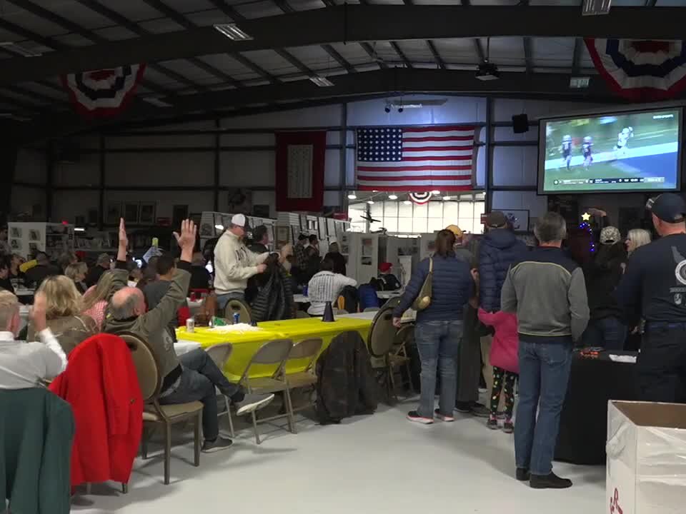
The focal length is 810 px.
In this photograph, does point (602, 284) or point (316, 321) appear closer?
point (602, 284)

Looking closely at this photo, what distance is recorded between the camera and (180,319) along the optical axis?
251 inches

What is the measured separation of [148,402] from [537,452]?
214 centimetres

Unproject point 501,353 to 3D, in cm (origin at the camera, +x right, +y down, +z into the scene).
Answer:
(110, 67, 573)

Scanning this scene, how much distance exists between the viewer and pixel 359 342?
6216 mm

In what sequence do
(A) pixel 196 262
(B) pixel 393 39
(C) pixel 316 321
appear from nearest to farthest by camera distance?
(C) pixel 316 321 → (A) pixel 196 262 → (B) pixel 393 39

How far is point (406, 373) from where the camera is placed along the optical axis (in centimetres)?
762

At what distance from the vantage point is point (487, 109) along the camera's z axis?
19015mm

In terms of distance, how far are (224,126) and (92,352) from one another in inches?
693

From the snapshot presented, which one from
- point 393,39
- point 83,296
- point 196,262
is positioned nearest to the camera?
point 83,296

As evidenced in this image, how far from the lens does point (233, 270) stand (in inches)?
270

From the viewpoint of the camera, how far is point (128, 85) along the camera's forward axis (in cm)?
1345

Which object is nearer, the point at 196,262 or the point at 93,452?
the point at 93,452

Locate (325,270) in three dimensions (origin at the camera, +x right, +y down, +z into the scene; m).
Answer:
(-0.19, 0.14, 8.70)

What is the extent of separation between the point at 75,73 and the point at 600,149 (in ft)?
28.8

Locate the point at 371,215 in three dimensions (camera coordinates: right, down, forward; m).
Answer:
(0.80, -1.14, 22.66)

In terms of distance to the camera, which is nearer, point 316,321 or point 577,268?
point 577,268

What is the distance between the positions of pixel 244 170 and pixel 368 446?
15.8 meters

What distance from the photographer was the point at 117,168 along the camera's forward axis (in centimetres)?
2161

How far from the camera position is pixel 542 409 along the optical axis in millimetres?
4498

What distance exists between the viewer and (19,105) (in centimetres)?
1874

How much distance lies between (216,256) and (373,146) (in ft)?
42.3

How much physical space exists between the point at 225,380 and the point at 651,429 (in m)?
3.08
